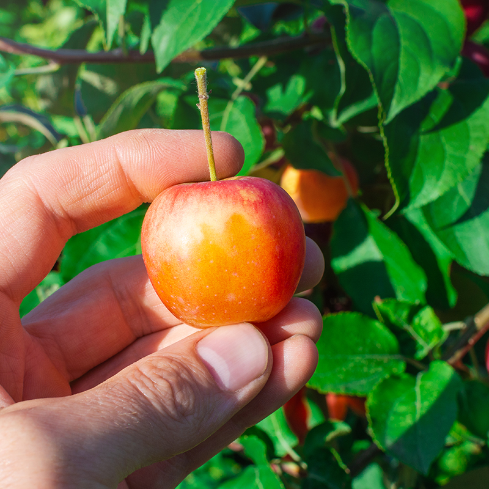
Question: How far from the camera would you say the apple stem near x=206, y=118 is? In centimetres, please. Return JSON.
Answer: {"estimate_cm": 18.4}

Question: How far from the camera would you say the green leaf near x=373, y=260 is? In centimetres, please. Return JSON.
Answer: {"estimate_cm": 24.0}

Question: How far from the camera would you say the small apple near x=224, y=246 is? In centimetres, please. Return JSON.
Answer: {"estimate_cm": 17.3}

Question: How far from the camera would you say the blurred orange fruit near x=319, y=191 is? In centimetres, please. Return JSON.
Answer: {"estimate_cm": 24.9}

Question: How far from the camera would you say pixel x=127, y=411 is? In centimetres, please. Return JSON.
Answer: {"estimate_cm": 16.0}

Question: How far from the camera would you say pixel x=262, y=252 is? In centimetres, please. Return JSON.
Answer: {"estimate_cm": 17.5}

